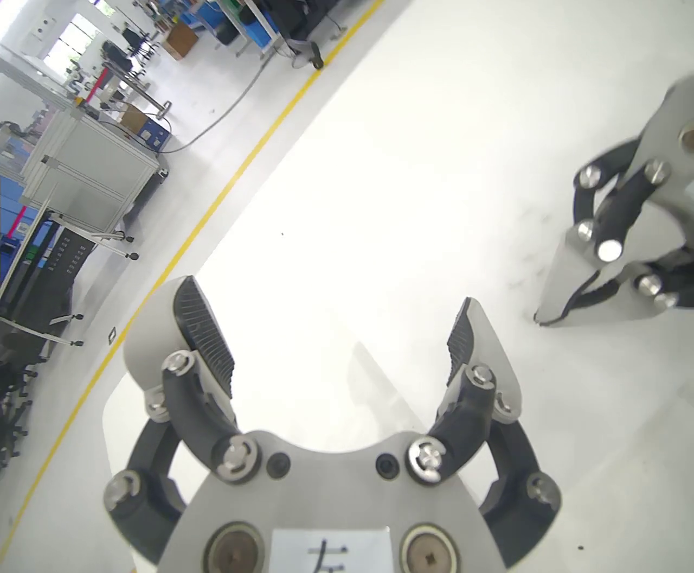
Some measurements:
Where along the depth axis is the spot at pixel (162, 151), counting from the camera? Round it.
Roughly 2.9 m.
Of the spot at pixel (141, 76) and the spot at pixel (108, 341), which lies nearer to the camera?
The spot at pixel (108, 341), it seems.
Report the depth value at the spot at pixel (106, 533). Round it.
Maybe 1.4 m.
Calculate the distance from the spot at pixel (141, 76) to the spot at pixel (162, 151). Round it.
Just about 3.6 m.
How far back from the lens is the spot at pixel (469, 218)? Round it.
Approximately 0.2 m.
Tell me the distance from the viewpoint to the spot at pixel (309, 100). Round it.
1.7 m from the camera.
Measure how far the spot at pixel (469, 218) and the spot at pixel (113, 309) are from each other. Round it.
Around 2.9 m.
